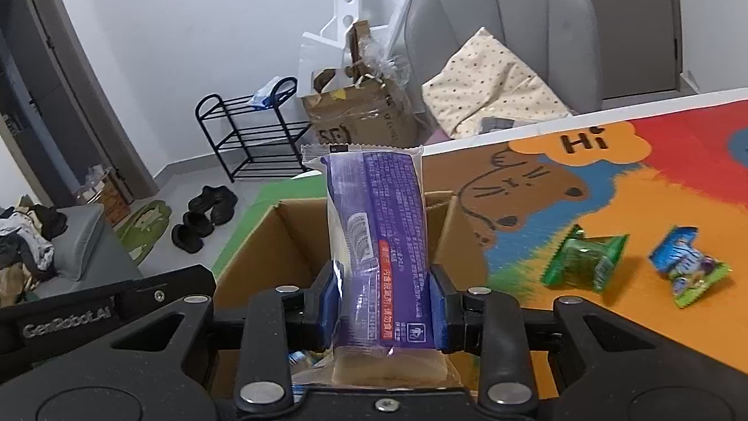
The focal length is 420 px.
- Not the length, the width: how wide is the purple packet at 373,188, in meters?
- 0.030 meters
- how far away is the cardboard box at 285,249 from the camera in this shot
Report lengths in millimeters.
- 338 millimeters
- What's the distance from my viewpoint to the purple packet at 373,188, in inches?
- 5.4 inches
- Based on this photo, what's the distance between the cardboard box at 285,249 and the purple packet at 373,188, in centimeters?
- 22.3 centimeters
